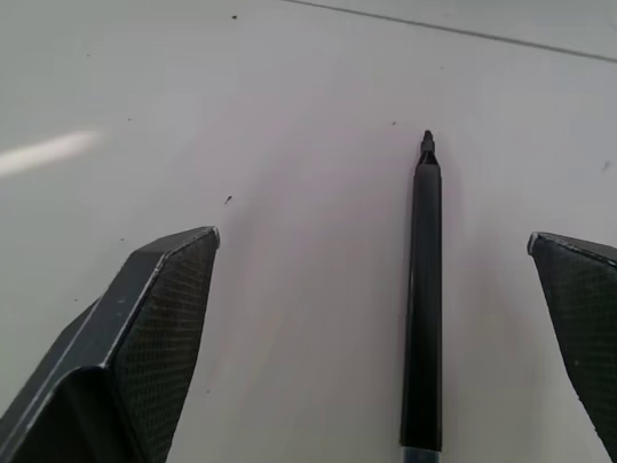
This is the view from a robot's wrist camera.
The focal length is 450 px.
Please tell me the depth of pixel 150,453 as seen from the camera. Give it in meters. Estimated at 0.068 meters.
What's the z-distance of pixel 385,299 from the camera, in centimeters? Estimated at 13.3 centimeters.
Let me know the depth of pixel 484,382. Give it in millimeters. 116 millimeters, roughly.
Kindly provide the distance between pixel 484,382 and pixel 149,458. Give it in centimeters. About 8.5 centimeters.
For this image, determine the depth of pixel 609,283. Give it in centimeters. Roughly 7.3 centimeters.
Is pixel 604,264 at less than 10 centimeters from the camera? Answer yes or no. Yes.
